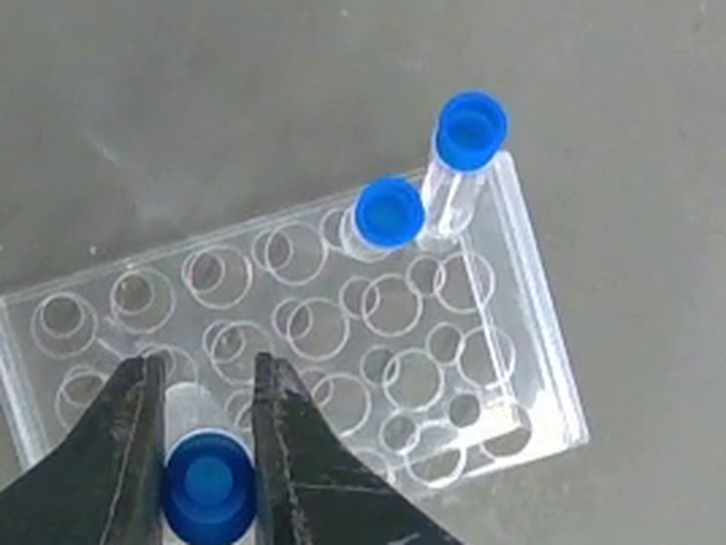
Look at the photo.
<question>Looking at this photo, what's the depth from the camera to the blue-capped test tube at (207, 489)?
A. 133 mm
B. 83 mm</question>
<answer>A</answer>
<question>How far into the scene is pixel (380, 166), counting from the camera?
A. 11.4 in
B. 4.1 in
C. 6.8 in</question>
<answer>A</answer>
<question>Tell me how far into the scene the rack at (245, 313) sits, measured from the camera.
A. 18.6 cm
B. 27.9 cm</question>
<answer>B</answer>
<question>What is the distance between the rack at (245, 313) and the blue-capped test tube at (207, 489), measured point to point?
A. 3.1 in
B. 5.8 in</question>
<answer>B</answer>
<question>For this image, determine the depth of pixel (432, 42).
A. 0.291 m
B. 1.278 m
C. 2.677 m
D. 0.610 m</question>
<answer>A</answer>
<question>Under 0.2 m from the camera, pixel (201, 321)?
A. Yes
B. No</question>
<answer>B</answer>
